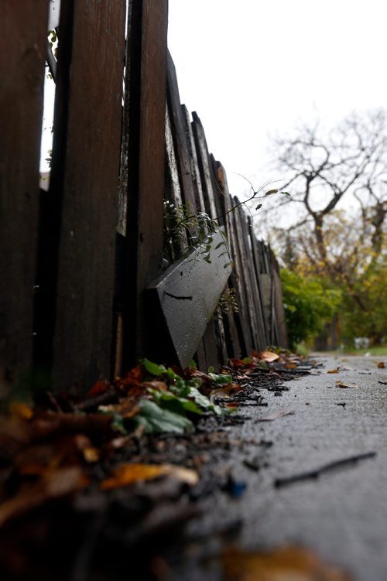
Before I go further, how long is the dark brown wood plank at (x=231, y=284)? Reply in plain English.
Answer:
The longest visible dimension of the dark brown wood plank at (x=231, y=284) is 146 cm.
what depth is the weathered fence board at (x=179, y=136) at
Reply in plain English.
Answer:
The camera sees the weathered fence board at (x=179, y=136) at a depth of 388 cm.
Could you work out the distance between the dark brown wood plank at (x=231, y=284) and the weathered fence board at (x=179, y=136)? Reply in plain English.
Answer:
From the dark brown wood plank at (x=231, y=284) to the weathered fence board at (x=179, y=136) it is 139 cm.
